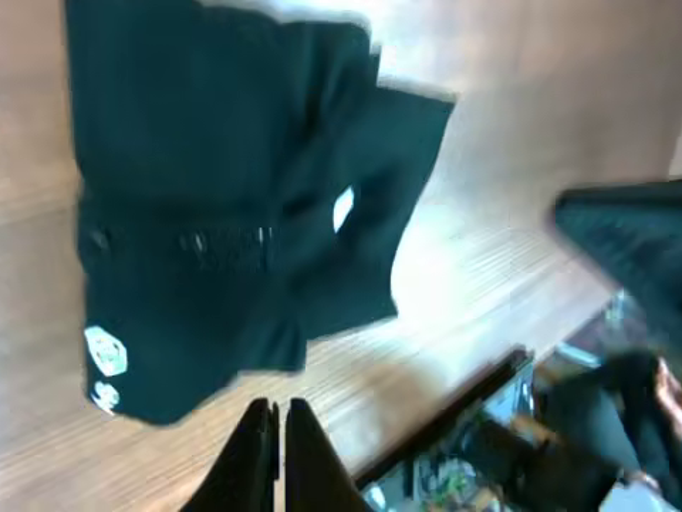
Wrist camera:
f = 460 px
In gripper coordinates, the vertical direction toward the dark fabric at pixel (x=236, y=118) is up.
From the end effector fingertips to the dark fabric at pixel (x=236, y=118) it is 16.7 cm.
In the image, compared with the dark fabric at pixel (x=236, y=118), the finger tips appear lower.
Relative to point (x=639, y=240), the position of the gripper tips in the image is lower.
